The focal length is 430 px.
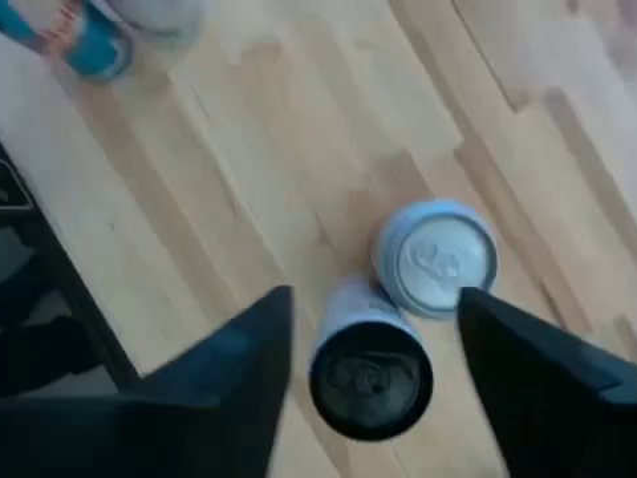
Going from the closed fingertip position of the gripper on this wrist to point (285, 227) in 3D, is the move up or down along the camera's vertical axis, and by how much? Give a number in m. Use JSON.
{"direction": "up", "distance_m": 0.027}

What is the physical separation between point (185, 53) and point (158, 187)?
0.107 meters

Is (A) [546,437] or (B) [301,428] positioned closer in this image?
(A) [546,437]

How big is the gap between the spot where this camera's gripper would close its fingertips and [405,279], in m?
0.116

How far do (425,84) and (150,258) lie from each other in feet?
0.844

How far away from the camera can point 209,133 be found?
0.347m

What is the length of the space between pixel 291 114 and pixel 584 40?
24.0 centimetres

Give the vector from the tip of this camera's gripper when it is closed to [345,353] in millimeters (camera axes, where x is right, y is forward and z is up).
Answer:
(-5, 82, -32)

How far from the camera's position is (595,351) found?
0.228ft

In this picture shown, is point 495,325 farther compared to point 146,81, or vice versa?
point 146,81

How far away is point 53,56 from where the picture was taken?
289 mm

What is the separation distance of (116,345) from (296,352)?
0.144 meters

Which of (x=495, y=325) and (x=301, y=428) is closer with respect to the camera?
(x=495, y=325)

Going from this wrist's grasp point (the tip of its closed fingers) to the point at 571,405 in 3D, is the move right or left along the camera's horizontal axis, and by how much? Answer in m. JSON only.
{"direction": "right", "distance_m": 0.020}

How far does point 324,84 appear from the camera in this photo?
0.340 meters

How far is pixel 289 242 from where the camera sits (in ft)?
1.135

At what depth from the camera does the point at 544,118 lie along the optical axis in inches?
13.04

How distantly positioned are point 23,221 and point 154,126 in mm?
122

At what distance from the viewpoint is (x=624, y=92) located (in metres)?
0.327

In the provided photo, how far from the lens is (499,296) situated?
1.110ft

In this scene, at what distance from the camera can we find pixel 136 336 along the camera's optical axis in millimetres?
355

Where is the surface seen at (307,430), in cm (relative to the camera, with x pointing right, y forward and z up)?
(-0.9, 35.0, -15.4)

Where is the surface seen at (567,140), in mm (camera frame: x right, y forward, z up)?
(198, 331, 79)

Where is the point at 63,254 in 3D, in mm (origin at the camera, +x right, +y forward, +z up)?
(-202, 355, -12)
